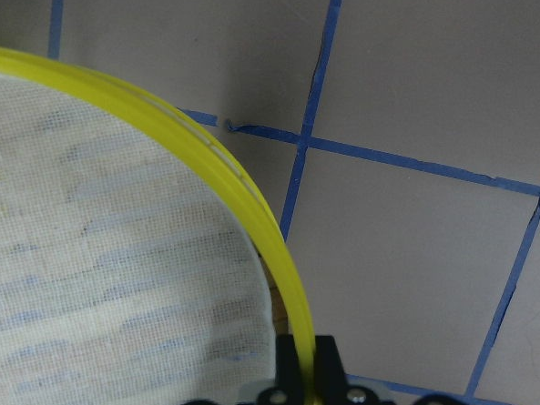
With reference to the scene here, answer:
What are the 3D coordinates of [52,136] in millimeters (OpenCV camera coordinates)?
(-78, -24, 152)

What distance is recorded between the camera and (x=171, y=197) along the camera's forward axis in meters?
0.160

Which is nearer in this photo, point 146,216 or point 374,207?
point 146,216

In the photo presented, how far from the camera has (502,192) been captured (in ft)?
1.321

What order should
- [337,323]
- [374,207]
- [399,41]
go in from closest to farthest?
[399,41]
[374,207]
[337,323]

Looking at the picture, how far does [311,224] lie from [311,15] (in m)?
0.191

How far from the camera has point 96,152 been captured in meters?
0.154

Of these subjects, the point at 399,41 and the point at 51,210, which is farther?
the point at 399,41

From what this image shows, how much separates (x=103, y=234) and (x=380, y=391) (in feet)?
0.373

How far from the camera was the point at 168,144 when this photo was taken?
0.120 metres

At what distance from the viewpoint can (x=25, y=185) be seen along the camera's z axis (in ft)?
0.515

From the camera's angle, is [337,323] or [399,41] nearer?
[399,41]

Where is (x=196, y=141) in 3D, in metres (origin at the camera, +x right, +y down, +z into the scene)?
(-0.021, -0.018, 0.121)

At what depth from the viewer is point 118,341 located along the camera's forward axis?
173 millimetres

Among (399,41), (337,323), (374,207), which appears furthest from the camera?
(337,323)

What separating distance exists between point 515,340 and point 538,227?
0.410 feet

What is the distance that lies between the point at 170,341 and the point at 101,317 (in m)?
0.030

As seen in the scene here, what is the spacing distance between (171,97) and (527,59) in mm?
325

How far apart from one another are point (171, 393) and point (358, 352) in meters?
0.309

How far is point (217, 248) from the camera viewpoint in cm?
16.5

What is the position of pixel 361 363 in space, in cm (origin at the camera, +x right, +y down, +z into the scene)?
(9.8, 17.3, 44.8)

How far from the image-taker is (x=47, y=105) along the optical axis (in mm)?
148

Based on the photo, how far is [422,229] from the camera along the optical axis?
0.413 meters
